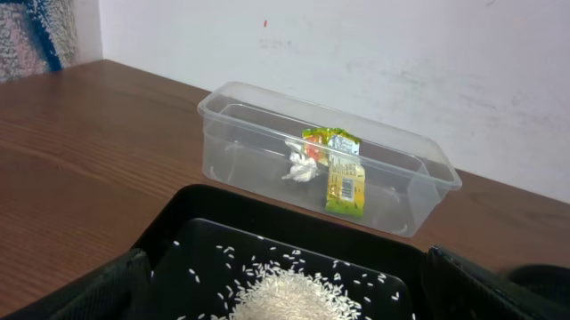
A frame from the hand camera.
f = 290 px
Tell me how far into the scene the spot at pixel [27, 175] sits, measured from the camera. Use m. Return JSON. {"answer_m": 0.313}
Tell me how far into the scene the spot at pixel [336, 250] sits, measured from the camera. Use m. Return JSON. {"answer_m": 0.311}
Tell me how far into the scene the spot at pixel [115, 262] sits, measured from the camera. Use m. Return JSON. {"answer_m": 0.077}
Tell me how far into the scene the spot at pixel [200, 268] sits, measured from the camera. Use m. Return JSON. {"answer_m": 0.266}
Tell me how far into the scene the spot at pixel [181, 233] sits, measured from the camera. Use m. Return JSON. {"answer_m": 0.293}
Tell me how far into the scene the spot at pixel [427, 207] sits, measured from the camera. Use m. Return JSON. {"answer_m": 0.341}
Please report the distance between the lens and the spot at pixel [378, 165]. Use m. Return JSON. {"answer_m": 0.318}
